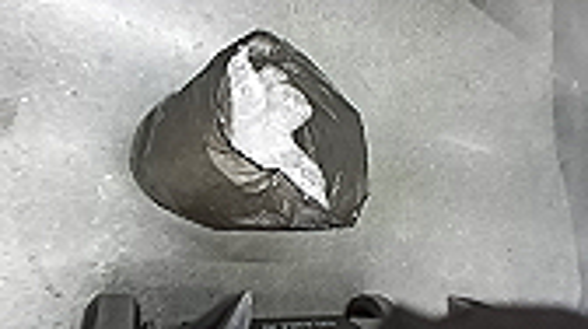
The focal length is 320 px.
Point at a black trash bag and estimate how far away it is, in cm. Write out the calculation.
Location: (229, 190)
Endpoints: (189, 83), (320, 229)
Span in the image = √((320 − 189)² + (229 − 83)²) = 196 px
True span ≈ 26.6 cm
Depth = focal length × true span ÷ span in the image = 320 × 26.6 ÷ 196 = 43.4 cm
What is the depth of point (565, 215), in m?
1.546
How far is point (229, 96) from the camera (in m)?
0.358
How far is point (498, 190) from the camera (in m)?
1.222
